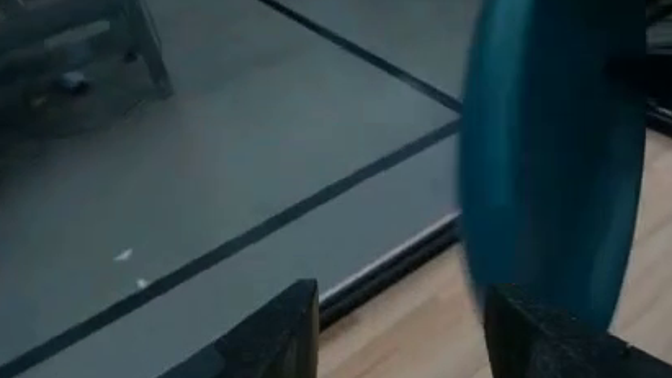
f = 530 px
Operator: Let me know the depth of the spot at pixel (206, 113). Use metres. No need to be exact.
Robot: 2.63 m
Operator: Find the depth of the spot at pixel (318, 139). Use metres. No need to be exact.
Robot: 2.36 m
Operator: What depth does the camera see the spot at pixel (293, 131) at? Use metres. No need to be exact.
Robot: 2.43 m
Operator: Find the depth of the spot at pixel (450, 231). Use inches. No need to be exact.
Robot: 23 in
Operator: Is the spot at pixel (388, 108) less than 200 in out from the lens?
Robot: yes
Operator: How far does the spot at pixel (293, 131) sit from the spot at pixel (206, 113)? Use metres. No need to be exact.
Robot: 0.49 m
